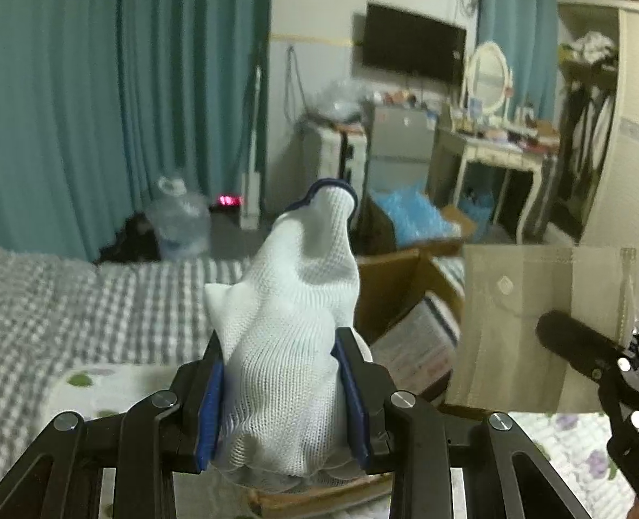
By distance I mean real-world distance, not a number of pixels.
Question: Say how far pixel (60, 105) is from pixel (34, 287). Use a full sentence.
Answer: The Euclidean distance from pixel (60, 105) to pixel (34, 287) measures 1.1 meters.

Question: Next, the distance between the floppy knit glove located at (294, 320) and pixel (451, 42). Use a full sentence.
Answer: In the real scene, the floppy knit glove located at (294, 320) and pixel (451, 42) are separated by 2.4 meters, point to point.

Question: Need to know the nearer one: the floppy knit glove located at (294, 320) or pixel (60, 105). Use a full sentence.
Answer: Between the floppy knit glove located at (294, 320) and pixel (60, 105), the lens is nearest to the floppy knit glove located at (294, 320).

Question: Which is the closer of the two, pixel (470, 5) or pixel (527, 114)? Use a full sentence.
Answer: For pixel (470, 5) versus pixel (527, 114), closer to the camera is pixel (470, 5).

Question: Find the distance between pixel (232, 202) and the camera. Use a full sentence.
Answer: The estimated depth of pixel (232, 202) from the camera is 2.2 meters.

